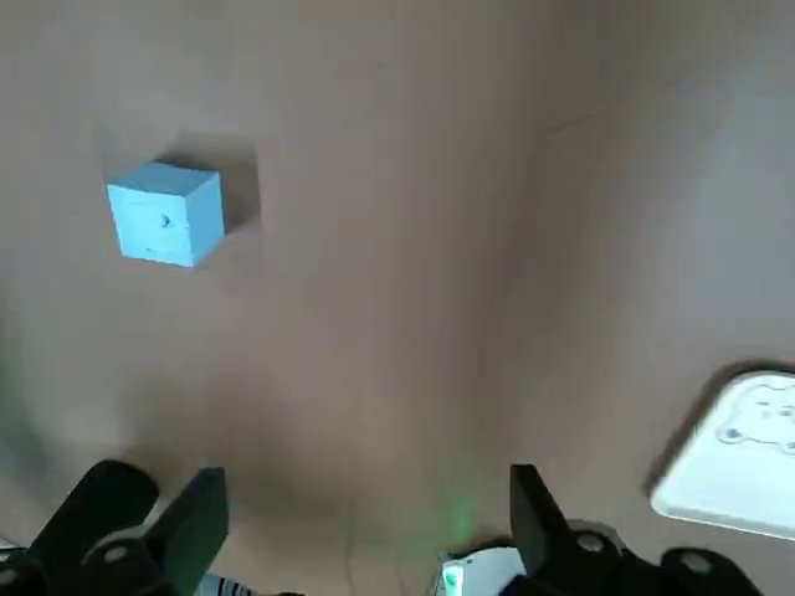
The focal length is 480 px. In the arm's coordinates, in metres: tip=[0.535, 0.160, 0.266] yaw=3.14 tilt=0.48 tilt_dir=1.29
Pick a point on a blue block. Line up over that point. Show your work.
Blue block: at (167, 207)
Going straight down, the gripper lands at: (436, 189)
Gap right in the image ≈ -0.197 m
Gap up in the image ≈ -0.003 m
Image right, in the arm's axes = (cos(yaw), sin(yaw)) = (cos(3.14), sin(3.14)) = (-1.000, 0.002)
Image up, in the arm's axes = (-sin(yaw), cos(yaw)) = (-0.002, -1.000)
Move = gap right · image right + gap up · image up = -0.197 · (-1.000, 0.002) + (-0.003) · (-0.002, -1.000) = (0.197, 0.003) m
New position = tip + move = (0.535, 0.160) + (0.197, 0.003) = (0.732, 0.163) m
Length of the move = √(0.197² + 0.003²) = 0.197 m
Already lined up (within 0.02 m)? 0.197 ≥ 0.02, so no
